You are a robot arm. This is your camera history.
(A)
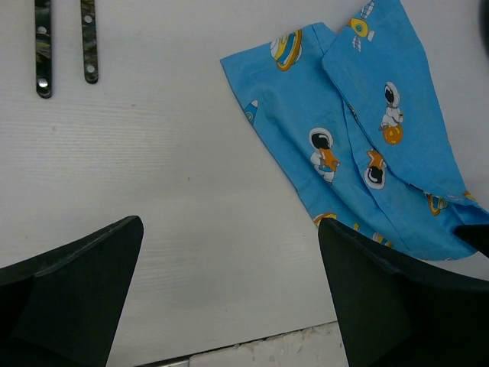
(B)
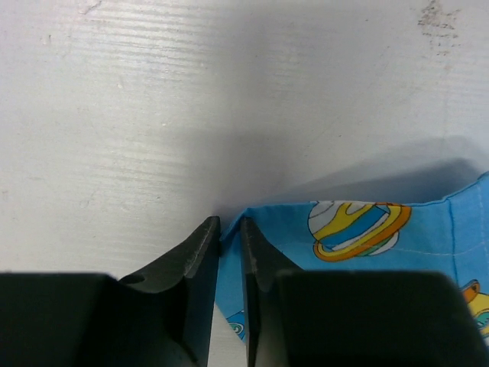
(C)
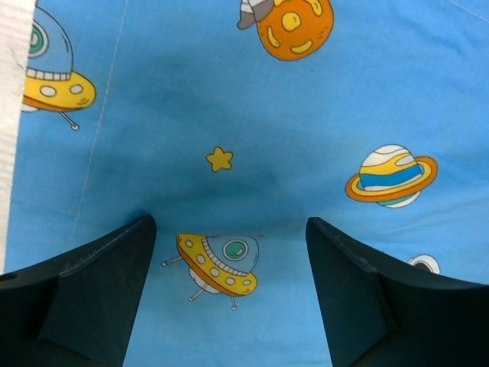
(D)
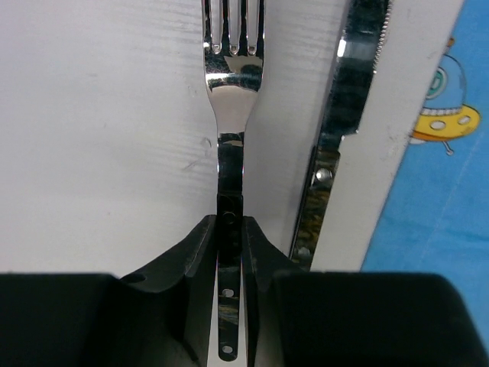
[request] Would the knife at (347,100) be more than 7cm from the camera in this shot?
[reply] yes
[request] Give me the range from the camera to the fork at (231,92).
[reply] 12.1cm
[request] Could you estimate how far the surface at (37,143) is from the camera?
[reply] 15.7cm
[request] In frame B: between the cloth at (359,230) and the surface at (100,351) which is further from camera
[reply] the cloth at (359,230)
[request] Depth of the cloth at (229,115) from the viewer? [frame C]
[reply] 13.8cm
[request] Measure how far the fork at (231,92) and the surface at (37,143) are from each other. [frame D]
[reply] 11.1cm
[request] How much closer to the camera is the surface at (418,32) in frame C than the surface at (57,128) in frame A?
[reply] 12.3cm
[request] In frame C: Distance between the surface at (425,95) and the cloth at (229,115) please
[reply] 11.0cm
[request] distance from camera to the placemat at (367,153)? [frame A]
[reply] 40.0cm
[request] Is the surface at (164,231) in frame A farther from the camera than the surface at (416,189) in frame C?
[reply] yes
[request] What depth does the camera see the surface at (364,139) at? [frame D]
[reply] 14.2cm
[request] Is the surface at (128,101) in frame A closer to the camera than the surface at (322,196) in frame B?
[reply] no
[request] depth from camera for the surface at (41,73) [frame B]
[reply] 11.6cm
